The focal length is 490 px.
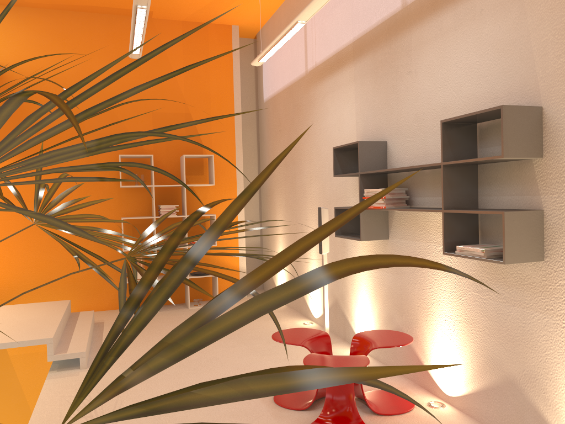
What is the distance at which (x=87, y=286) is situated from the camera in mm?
6330

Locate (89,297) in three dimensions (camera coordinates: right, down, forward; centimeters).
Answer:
(-250, 111, 634)

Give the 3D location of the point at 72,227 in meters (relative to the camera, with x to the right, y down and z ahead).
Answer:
(-0.54, 0.04, 1.27)

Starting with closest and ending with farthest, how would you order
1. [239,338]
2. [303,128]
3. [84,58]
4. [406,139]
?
[406,139] < [239,338] < [303,128] < [84,58]

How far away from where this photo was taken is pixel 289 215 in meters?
6.18

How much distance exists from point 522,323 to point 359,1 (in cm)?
298

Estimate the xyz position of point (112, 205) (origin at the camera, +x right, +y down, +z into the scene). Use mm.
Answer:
(-2223, -83, 6410)

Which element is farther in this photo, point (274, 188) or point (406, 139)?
point (274, 188)

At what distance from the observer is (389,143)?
3.88 metres

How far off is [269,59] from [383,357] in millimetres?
4360

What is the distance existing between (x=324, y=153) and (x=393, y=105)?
4.54ft

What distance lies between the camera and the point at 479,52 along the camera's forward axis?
9.52 feet

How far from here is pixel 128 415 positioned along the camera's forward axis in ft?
2.17

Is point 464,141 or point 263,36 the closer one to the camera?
point 464,141

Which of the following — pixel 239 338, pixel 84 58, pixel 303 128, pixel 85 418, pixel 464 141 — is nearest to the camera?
pixel 464 141

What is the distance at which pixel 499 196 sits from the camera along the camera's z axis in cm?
279

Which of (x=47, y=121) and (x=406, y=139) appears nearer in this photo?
(x=47, y=121)

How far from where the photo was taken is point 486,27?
2834mm

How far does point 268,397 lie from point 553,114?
2.54 meters

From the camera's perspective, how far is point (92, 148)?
1.04 m

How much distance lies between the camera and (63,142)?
43.0 inches

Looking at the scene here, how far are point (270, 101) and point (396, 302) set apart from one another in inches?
150

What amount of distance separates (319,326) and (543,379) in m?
2.99
